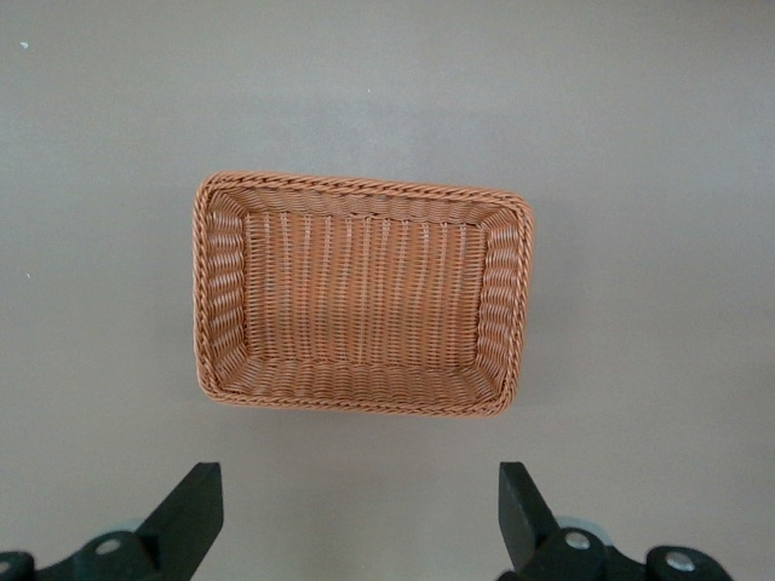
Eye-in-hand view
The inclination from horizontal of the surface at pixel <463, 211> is 66°.
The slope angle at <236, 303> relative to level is 66°.
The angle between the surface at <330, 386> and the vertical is 23°.
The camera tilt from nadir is 9°.
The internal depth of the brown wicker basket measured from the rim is 5.8 centimetres.
